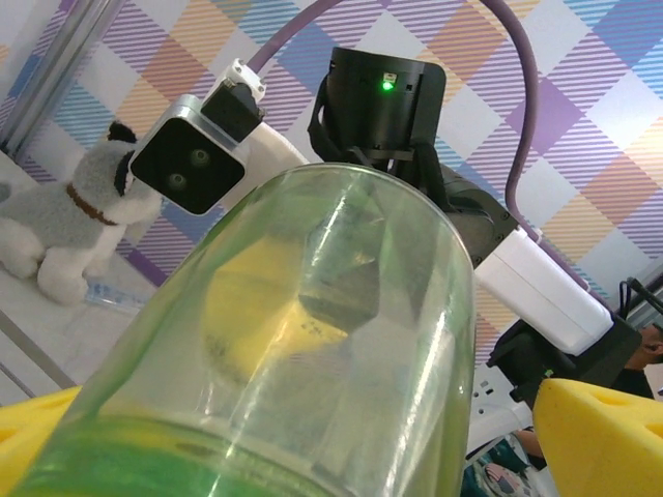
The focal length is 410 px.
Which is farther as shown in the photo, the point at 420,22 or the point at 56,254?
the point at 420,22

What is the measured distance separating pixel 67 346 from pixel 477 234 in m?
0.494

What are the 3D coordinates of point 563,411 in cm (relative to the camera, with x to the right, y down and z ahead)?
(4.9, 3.3, 8.3)

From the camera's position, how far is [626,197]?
0.669m

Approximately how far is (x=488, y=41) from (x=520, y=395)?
0.534 meters

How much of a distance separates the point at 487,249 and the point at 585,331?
0.166 m

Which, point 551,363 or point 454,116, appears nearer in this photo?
point 551,363

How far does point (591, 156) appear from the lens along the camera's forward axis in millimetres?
661

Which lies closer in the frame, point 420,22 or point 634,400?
point 634,400

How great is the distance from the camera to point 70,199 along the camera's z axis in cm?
51.4

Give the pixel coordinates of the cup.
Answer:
[311, 343]

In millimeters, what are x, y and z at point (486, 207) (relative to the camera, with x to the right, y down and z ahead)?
(110, -29, 278)

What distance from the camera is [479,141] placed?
26.61 inches

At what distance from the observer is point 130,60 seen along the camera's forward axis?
0.715 meters

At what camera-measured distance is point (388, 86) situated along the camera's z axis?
22.8cm

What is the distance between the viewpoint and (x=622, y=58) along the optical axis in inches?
24.49

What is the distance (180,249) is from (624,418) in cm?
78.2

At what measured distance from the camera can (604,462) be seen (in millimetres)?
72
